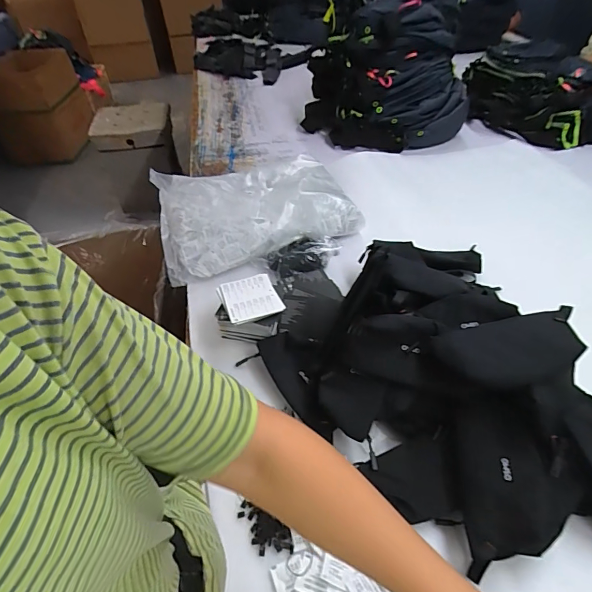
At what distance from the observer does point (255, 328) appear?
69.9cm

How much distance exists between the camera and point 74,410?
8.03 inches

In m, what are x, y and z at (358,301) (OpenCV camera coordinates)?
(0.104, 0.009, 0.655)

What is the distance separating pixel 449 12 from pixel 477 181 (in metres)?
0.94

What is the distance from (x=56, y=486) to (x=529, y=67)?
2160 millimetres

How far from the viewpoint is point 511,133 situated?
4.664 feet

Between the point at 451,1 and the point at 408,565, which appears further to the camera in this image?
the point at 451,1

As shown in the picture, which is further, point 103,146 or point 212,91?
point 103,146

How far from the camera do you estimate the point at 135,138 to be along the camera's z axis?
212.2cm

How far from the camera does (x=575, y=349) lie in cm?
50.9

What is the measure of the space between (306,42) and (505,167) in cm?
185.2

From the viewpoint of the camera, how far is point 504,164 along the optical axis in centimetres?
125.5

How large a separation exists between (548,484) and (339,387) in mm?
277

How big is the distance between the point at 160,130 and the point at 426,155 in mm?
1512

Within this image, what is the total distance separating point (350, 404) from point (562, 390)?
27.6 cm

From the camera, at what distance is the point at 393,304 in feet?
2.08

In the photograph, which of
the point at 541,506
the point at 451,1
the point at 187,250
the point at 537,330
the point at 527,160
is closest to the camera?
the point at 541,506

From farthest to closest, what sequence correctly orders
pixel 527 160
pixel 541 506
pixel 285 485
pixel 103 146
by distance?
pixel 103 146 > pixel 527 160 > pixel 541 506 > pixel 285 485

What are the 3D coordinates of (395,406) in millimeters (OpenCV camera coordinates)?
(143, 158, 572)

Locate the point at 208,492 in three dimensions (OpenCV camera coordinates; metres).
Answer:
(-0.119, 0.270, 0.556)

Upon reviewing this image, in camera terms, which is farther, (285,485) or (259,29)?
(259,29)

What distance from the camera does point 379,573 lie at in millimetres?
310

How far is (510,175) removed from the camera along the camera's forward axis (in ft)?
4.03
